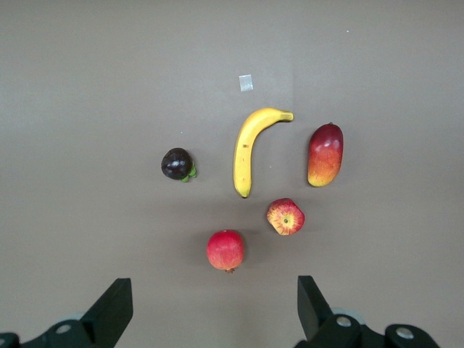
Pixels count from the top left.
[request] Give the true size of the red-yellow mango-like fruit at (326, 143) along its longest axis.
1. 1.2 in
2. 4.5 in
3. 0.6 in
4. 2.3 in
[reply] 2
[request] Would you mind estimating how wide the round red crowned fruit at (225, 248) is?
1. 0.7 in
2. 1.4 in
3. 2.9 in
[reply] 3
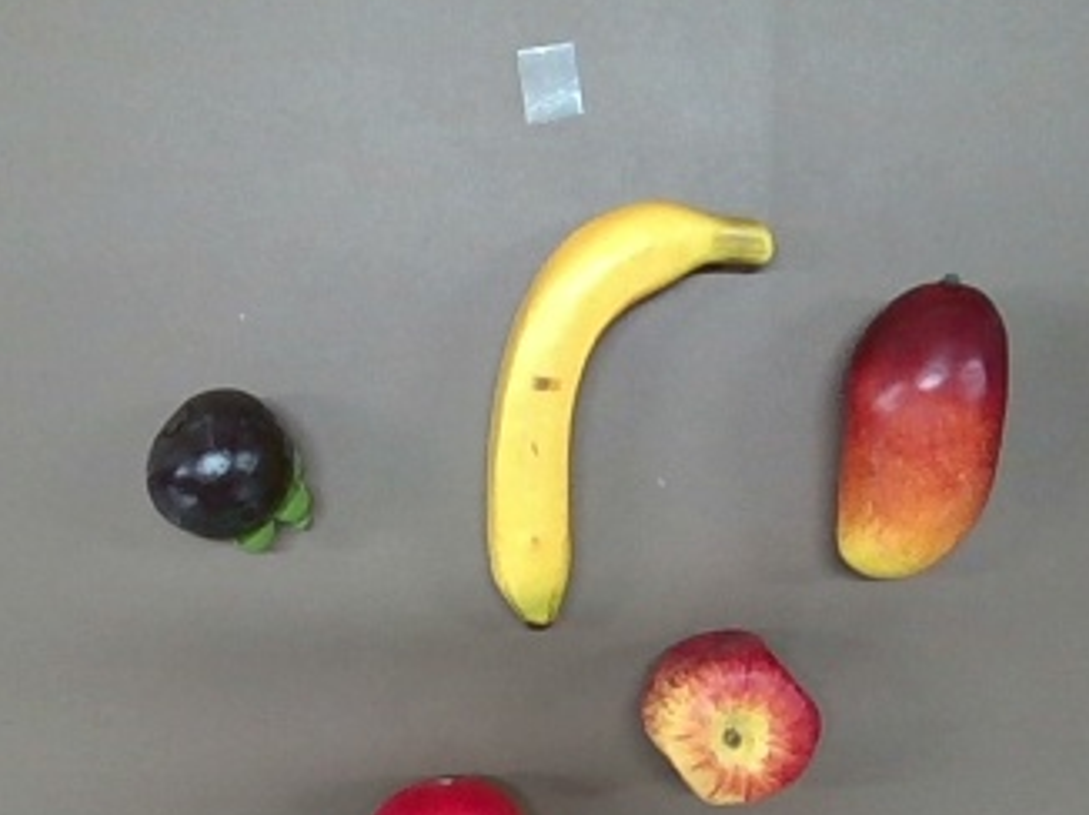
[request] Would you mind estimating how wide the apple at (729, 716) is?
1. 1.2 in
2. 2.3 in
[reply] 2
